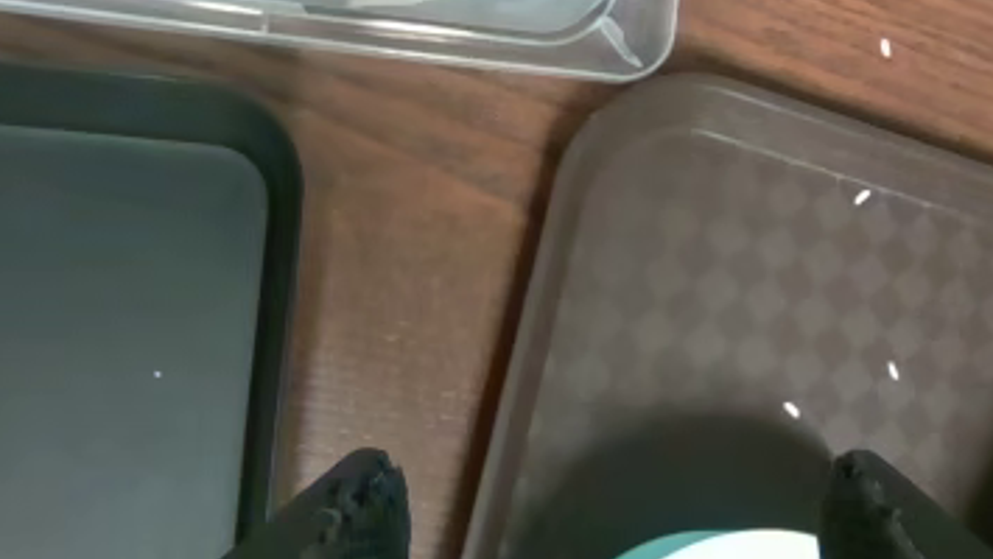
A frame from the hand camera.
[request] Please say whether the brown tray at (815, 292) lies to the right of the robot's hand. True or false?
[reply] True.
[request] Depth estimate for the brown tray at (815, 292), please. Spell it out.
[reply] Twelve inches.
